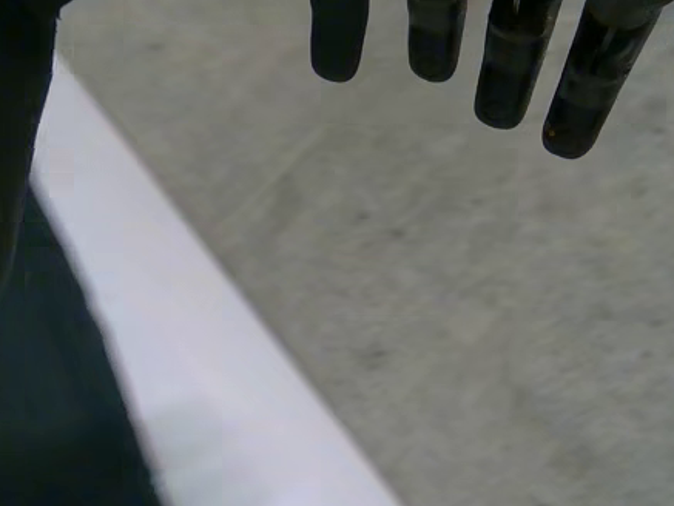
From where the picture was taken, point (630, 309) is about 52.3 cm away.
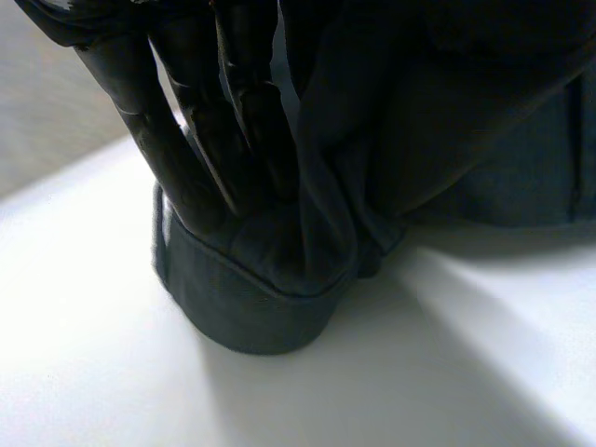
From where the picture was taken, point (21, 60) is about 50.5 cm away.
